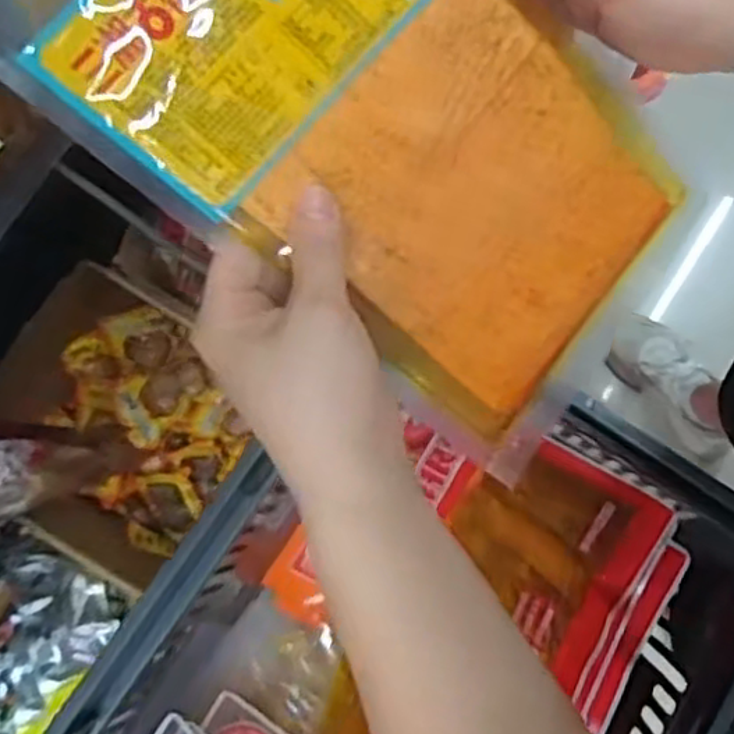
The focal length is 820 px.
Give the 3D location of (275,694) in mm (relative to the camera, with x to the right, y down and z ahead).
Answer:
(-57, 220, 624)

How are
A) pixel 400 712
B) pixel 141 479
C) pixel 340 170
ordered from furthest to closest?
pixel 141 479 > pixel 340 170 > pixel 400 712

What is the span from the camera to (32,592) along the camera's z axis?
0.949 metres

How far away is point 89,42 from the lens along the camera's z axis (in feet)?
0.948

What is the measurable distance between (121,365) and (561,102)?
2.588 ft

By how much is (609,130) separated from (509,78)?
0.192ft

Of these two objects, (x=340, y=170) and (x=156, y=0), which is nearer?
(x=156, y=0)

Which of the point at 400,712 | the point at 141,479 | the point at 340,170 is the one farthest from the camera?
the point at 141,479

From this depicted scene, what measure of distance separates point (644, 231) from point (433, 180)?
115mm

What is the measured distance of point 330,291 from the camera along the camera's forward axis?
308 mm

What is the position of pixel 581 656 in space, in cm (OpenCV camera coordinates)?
(13.5, 17.6, 52.5)

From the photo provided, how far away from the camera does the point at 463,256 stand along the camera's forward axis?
345mm

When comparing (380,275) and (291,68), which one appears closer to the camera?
(291,68)

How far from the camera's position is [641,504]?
1.783 ft

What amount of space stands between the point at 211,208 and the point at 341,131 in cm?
5.8

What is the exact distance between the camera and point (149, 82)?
0.296 m

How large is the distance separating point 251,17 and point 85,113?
2.62 inches

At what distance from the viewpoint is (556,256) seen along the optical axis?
36.1 centimetres

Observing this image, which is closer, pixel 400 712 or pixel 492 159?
pixel 400 712

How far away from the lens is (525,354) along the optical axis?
0.372 meters

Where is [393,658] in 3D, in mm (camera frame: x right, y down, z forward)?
(11, 93, 287)

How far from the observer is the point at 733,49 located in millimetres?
315

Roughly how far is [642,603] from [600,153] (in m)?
0.338
